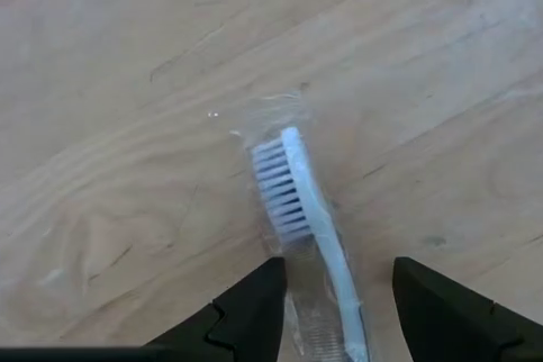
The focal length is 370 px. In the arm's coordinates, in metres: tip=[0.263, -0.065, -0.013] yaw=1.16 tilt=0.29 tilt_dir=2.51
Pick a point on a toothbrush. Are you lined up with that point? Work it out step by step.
Toothbrush: pixel (296, 207)
Going straight down, the gripper lands at: (336, 269)
Offset right in the image ≈ -0.012 m
Offset up in the image ≈ 0.019 m
Image right, in the arm's axes = (cos(yaw), sin(yaw)) = (cos(1.16), sin(1.16)) = (0.399, 0.917)
Image up, in the arm's axes = (-sin(yaw), cos(yaw)) = (-0.917, 0.399)
Move = offset right × image right + offset up × image up = -0.012 × (0.399, 0.917) + 0.019 × (-0.917, 0.399) = (-0.022, -0.003) m
Target = tip + move = (0.263, -0.065) + (-0.022, -0.003) = (0.241, -0.068) m
Length of the move = √((-0.022)² + (-0.003)²) = 0.022 m
Lined up (within 0.02 m)? 0.022 ≥ 0.02, so no
